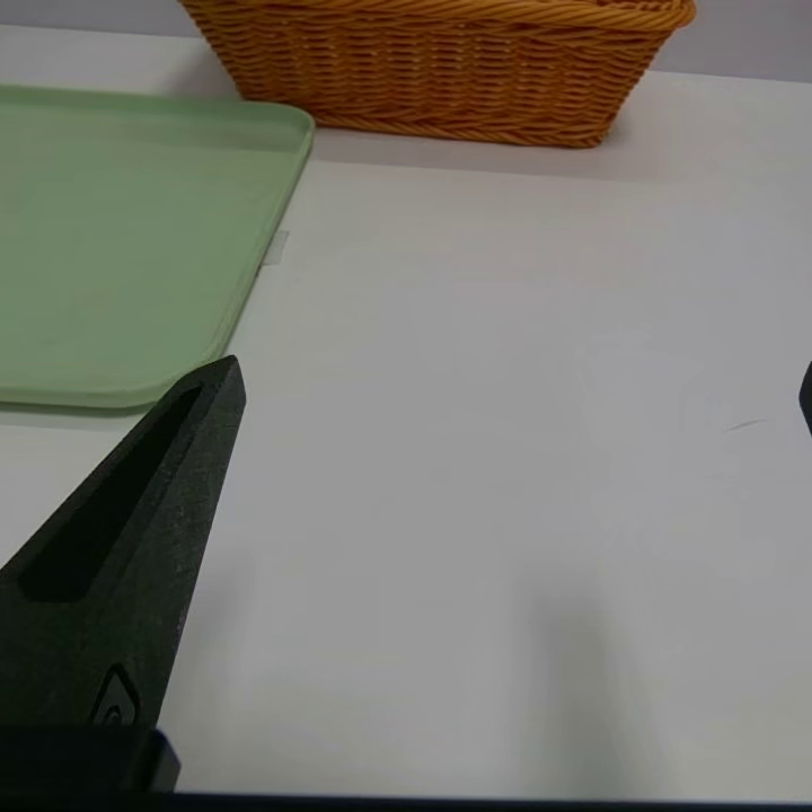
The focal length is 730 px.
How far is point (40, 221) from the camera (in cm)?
34.1
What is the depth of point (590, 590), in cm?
21.5
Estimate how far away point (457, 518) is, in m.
0.232
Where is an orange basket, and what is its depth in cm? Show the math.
Position in the image: (513, 71)
Edges: (229, 73), (641, 73)
Span in pixels = 641 − 229 = 412 px
Physical span ≈ 23.8 cm
Depth = focal length × physical span / span in pixels = 730 × 23.8 / 412 = 42.2 cm
